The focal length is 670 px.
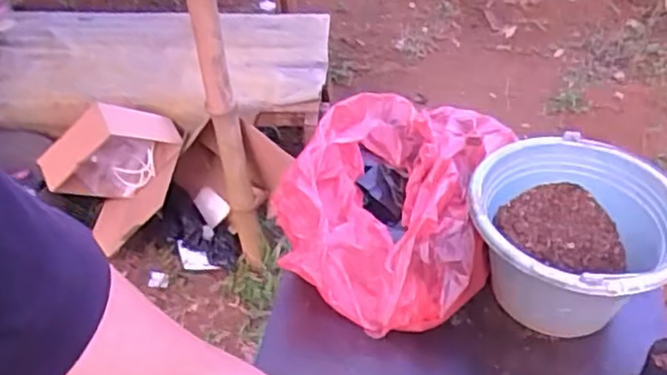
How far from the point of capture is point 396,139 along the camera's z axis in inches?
41.37

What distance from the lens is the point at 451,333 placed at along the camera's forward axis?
0.850 meters

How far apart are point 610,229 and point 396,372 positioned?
0.349 m

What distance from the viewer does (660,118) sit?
8.041 feet

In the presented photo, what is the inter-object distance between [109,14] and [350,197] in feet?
4.760

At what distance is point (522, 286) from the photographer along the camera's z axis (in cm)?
79.3

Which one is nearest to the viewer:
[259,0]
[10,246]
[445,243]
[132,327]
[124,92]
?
[10,246]

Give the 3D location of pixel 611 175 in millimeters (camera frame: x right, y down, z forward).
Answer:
(357, -15, 859)

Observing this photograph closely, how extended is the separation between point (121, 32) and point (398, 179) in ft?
4.336

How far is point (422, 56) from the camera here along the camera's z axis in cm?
270.7

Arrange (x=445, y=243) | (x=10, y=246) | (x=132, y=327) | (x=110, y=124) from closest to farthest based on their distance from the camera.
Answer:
1. (x=10, y=246)
2. (x=132, y=327)
3. (x=445, y=243)
4. (x=110, y=124)

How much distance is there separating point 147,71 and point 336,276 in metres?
1.290

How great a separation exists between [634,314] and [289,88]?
3.736 feet

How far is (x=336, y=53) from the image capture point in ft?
8.648

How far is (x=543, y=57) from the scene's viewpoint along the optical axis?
8.932 ft

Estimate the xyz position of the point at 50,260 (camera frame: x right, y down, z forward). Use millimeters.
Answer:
(-114, 30, 270)

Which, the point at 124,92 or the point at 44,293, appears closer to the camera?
the point at 44,293

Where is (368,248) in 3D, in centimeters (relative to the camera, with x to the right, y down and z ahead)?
(4.4, 7.7, 85.3)

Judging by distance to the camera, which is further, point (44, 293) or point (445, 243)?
point (445, 243)

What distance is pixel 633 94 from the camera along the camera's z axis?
8.160 feet

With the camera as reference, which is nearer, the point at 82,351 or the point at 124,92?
the point at 82,351

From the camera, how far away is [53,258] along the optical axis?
0.894ft

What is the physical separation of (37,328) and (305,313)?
0.604m
